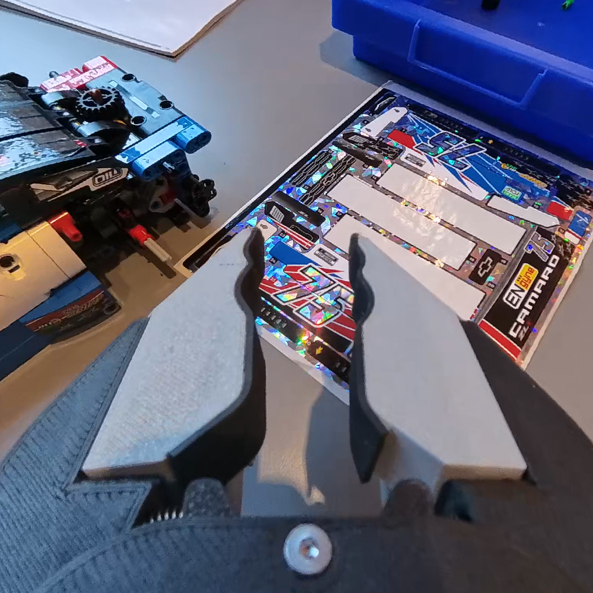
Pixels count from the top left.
**Between point [67, 227] and point [425, 14], how much farther out is the latter? Give it in centimeters.**
6.1 cm

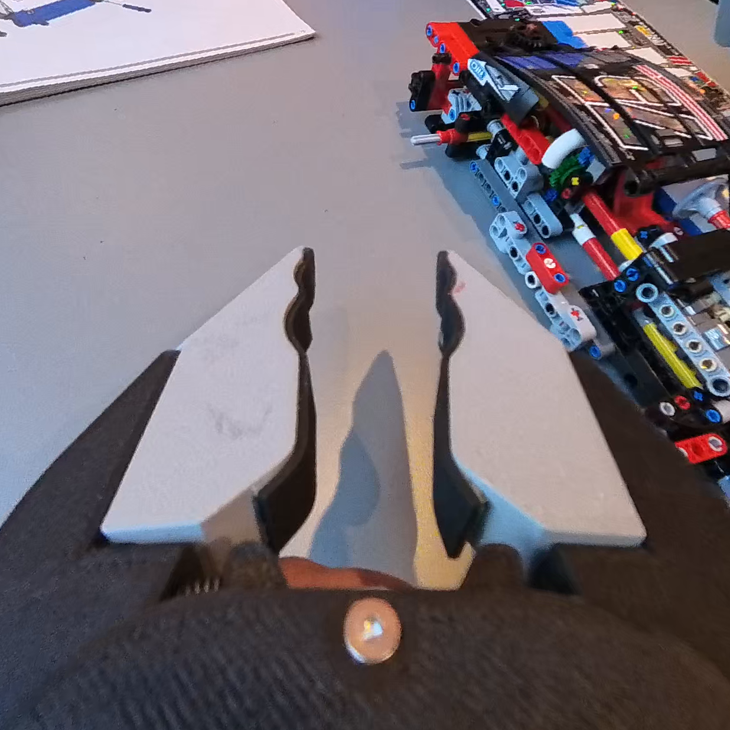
**Between the partly built lego car @ [602, 216] and the open instruction booklet @ [44, 1], how much farther out is the latter? Give it in centimeters.**
5.0 cm

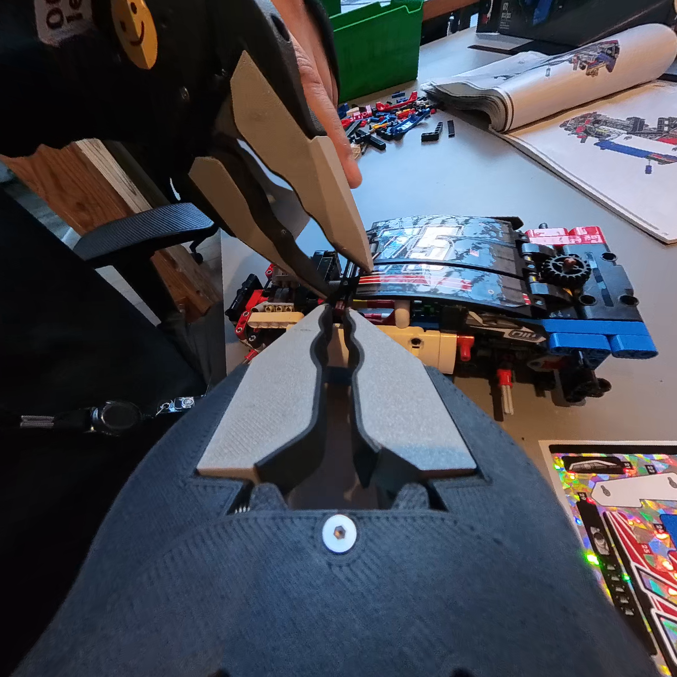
**Between the lego car @ [476, 293] and the grey table @ [458, 176], how much farther out is the latter? Give it in centimeters.**
18.6 cm

